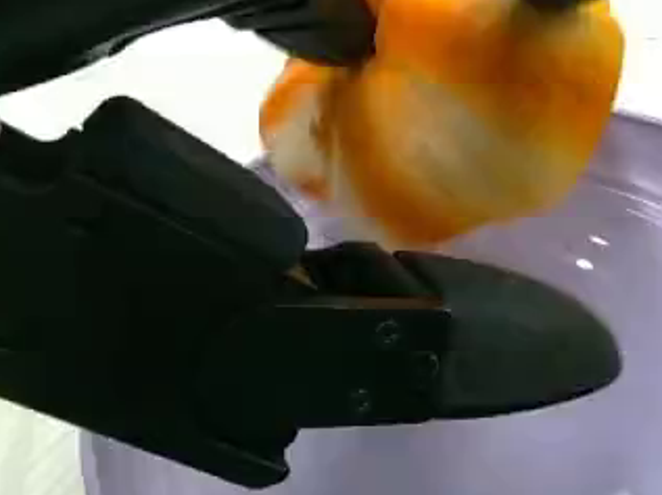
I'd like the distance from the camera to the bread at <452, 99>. 15.1 cm
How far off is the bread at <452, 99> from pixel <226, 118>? 21.4 cm
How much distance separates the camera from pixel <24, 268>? 9.1 cm
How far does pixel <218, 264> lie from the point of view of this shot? 9.7 cm
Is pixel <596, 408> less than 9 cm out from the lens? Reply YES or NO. NO
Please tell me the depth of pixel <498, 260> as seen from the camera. 26.0 cm
